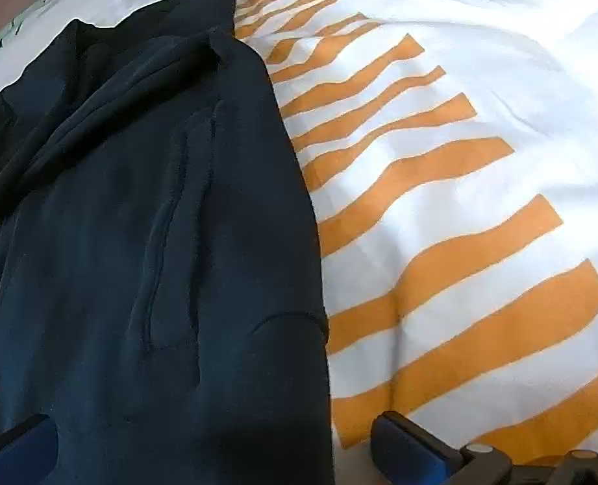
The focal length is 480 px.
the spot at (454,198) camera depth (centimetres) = 15.3
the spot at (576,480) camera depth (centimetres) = 7.4
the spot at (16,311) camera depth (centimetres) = 21.7
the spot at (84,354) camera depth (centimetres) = 18.0
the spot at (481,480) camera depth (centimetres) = 7.5
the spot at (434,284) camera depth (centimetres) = 14.1
